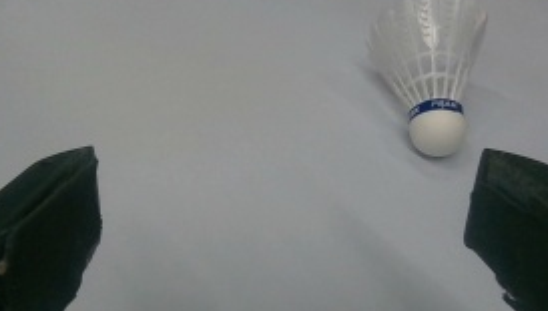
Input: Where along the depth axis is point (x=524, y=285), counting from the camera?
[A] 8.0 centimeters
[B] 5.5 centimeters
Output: A
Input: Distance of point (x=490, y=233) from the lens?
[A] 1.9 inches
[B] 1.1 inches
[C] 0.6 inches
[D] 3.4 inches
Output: D
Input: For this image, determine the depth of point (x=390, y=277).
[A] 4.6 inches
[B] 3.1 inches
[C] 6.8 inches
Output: C
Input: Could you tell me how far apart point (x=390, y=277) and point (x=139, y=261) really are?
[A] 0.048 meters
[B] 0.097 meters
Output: B
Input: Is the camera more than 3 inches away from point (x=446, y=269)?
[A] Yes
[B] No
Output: A
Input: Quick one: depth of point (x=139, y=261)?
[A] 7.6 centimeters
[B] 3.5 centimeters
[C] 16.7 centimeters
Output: C
